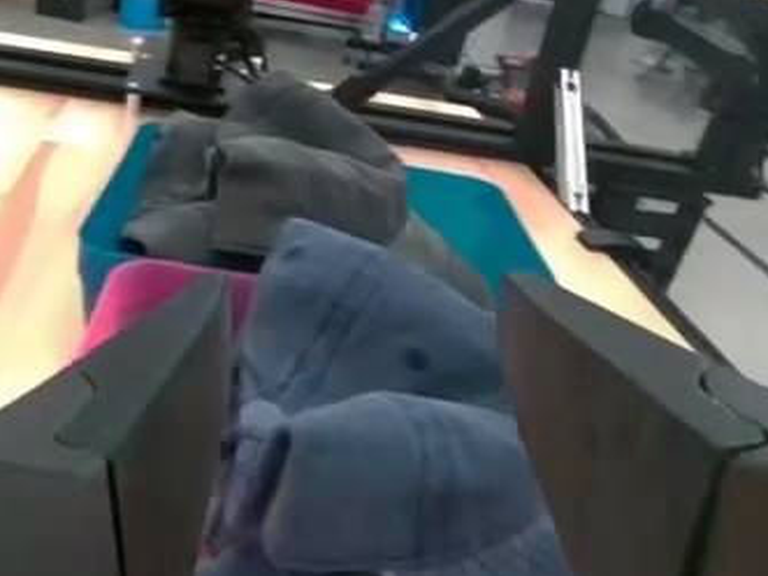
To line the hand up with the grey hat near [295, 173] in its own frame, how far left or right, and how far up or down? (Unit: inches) It's 0.5 inches to the left and 2.6 inches down.
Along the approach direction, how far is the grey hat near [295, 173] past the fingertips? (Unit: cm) Estimated 25.0 centimetres.
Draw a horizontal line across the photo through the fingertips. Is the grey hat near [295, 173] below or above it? In the photo, the grey hat near [295, 173] is above the fingertips.
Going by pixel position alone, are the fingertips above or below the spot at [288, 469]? The fingertips appear above the spot at [288, 469] in the photo.
